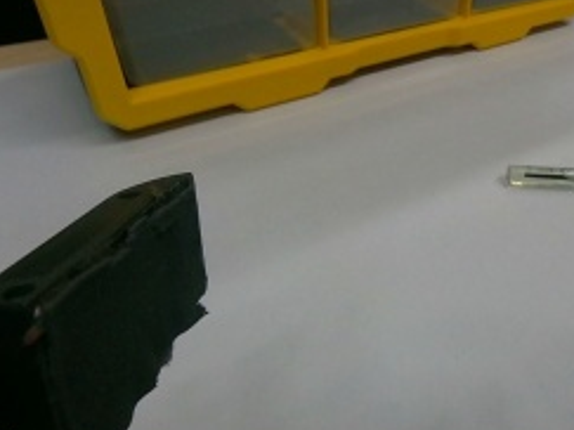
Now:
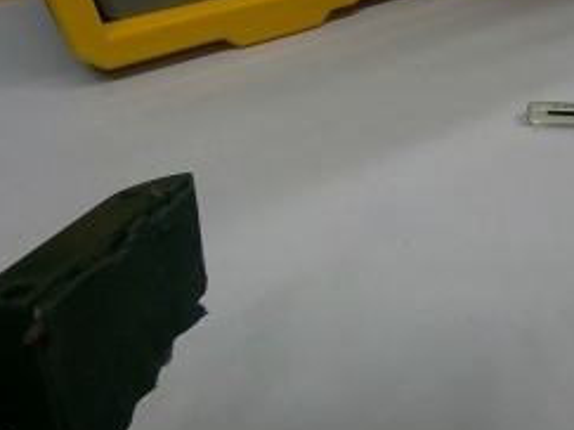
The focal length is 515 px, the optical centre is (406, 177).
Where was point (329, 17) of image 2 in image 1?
[328, 85]
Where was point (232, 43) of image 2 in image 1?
[241, 107]
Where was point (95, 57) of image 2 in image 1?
[118, 119]
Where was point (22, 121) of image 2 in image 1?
[47, 176]
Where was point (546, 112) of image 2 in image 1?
[524, 174]
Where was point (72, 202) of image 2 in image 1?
hidden
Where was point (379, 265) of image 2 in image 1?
[375, 311]
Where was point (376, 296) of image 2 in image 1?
[374, 339]
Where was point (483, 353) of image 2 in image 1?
[469, 390]
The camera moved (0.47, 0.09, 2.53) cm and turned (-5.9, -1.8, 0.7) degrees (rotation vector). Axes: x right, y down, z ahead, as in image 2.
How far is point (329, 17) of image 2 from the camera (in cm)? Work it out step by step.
Match in image 1: (328, 85)
Lens distortion: small
With the camera's turn undone = (328, 85) rotated by (5.9, 1.8, -0.7) degrees = (341, 30)
Disparity in y = 30 − 17 = 13 px
Pixels from centre = 30 − 177 = -147 px
Depth = (focal length × move down − pixels from centre × move ahead) ÷ disparity = (515 × 0.09 − (-147) × 2.53) ÷ 13 = (46.35 − (-371.91)) ÷ 13 = 418.26 ÷ 13 = 32.2 cm
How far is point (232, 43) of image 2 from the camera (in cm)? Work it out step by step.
Match in image 1: (241, 107)
Lens distortion: small
With the camera's turn undone = (241, 107) rotated by (5.9, 1.8, -0.7) degrees = (255, 55)
Disparity in x = 255 − 232 = 23 px
Pixels from centre = 255 − 406 = -151 px
Depth = (focal length × move right − pixels from centre × move ahead) ÷ disparity = (515 × 0.47 − (-151) × 2.53) ÷ 23 = (242.05 − (-382.03)) ÷ 23 = 624.08 ÷ 23 = 27.1 cm
